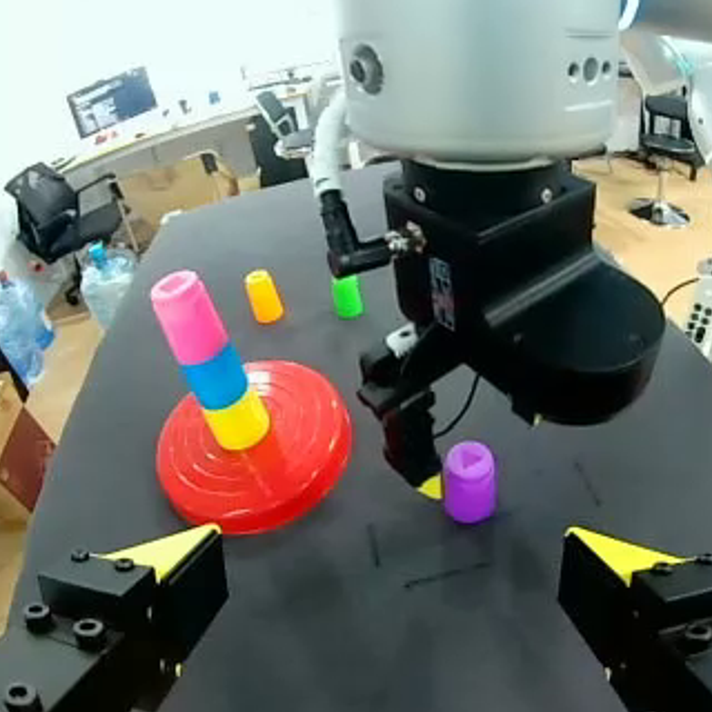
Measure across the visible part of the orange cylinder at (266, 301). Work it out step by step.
Real size ≈ 6.6 cm
Edge pixels: (257, 269), (272, 323)
Size in pixels = √((272 - 257)² + (323 - 269)²) = 56 px
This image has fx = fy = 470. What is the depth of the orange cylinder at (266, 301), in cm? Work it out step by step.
Depth = focal length · real size / size in pixels = 470 · 6.6 / 56 = 55.4 cm
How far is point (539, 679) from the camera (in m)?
0.22
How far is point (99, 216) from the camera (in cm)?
204.6
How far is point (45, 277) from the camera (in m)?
2.25
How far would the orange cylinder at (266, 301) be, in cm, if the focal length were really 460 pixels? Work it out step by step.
Depth = focal length · real size / size in pixels = 460 · 6.6 / 56 = 54.2 cm
